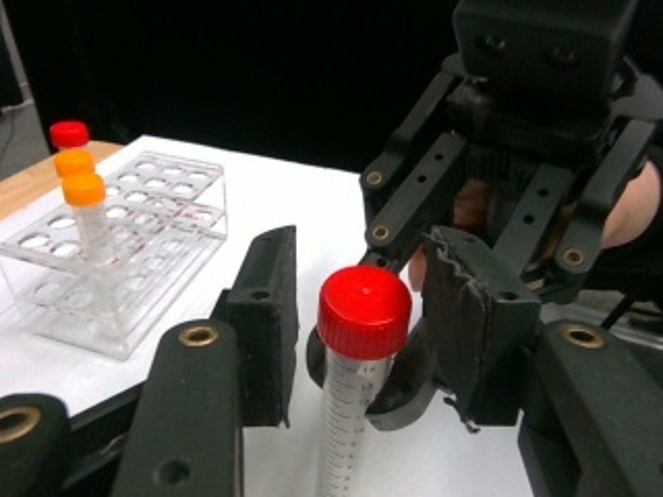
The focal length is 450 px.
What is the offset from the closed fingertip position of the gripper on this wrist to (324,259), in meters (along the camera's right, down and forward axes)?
(-0.014, 0.002, 0.282)

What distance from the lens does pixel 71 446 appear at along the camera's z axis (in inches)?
2.38

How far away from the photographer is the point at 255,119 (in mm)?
1134

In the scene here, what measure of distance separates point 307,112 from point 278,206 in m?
0.651

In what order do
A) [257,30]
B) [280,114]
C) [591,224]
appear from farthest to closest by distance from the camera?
[280,114]
[257,30]
[591,224]

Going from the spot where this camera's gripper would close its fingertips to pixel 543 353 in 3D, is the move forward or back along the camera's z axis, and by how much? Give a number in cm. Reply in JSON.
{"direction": "back", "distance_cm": 4.6}

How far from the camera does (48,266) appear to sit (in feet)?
0.850

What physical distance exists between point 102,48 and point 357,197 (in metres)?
1.137

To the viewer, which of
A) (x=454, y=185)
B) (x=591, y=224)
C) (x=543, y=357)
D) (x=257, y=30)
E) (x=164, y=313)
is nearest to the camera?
(x=543, y=357)

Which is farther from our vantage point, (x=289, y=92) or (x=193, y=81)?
(x=193, y=81)

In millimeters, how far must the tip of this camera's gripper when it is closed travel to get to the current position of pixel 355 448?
56

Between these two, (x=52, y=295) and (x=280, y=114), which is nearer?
(x=52, y=295)

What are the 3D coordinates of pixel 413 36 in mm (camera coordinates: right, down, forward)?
(157, -410, 870)

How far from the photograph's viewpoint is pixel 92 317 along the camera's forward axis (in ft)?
0.913

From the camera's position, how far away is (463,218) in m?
0.194

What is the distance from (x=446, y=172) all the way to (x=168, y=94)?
124.4cm

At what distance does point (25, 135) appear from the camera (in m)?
2.028

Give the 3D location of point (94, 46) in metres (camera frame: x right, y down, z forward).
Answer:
(-0.676, -0.576, 1.258)

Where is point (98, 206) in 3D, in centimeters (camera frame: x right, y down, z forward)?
(-12.9, -2.3, 24.4)

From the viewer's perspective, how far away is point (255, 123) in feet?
3.736

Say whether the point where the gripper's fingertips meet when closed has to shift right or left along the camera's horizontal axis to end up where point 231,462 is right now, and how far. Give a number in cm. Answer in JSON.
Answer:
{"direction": "left", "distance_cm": 1.8}

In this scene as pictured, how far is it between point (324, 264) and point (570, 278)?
0.903 feet

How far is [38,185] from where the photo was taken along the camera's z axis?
19.89 inches

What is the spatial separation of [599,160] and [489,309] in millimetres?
95

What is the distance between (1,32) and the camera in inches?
81.64

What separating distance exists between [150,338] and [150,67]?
1.115 metres
